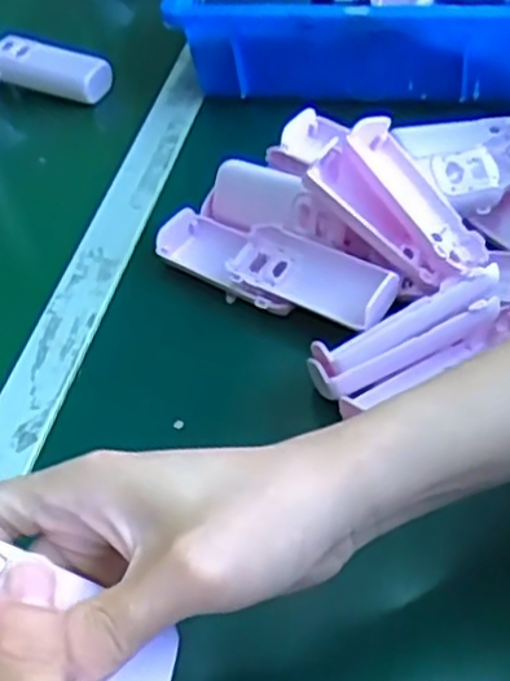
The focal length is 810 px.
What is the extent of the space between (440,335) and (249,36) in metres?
0.320

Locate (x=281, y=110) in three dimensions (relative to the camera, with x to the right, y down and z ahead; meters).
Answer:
(0.024, -0.184, 0.692)

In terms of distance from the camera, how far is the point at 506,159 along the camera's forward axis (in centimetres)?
55.9

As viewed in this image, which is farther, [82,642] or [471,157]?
[471,157]

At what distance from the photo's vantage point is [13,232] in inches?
49.21

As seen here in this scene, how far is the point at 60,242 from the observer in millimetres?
1280

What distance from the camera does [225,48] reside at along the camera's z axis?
25.81 inches

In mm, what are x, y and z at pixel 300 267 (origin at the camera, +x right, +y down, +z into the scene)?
(30, -44, 514)

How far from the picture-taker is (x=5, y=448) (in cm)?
45.8

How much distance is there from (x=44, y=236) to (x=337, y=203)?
87.8 cm

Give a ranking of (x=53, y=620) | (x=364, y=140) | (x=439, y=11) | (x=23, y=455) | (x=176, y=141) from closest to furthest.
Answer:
1. (x=53, y=620)
2. (x=23, y=455)
3. (x=364, y=140)
4. (x=439, y=11)
5. (x=176, y=141)

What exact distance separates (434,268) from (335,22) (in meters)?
0.227

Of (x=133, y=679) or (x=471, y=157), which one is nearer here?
(x=133, y=679)

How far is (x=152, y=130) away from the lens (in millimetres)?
682

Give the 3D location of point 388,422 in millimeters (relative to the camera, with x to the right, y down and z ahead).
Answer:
(49, 30, 290)

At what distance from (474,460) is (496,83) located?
1.465 feet

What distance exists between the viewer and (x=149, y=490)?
10.11 inches

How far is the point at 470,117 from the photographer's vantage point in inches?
23.58

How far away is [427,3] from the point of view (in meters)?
0.598

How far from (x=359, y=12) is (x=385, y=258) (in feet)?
0.713

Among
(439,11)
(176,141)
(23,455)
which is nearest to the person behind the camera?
(23,455)

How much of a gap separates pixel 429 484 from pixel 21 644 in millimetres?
149
